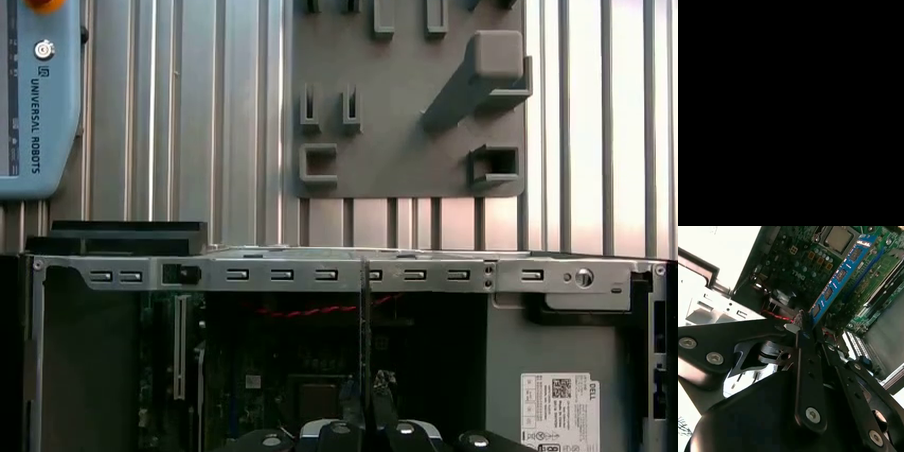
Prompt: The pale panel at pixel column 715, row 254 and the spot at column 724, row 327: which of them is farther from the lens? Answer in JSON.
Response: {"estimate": "pale panel at pixel column 715, row 254"}

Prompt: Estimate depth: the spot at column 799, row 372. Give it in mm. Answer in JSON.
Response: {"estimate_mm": 84}

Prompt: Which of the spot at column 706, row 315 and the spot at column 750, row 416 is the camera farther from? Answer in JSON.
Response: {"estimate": "spot at column 706, row 315"}

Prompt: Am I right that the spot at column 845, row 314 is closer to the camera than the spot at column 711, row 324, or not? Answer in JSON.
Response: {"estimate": false}

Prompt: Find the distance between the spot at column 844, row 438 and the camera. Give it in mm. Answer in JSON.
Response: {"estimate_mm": 71}

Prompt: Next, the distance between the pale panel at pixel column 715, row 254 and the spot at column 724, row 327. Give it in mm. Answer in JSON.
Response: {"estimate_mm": 127}

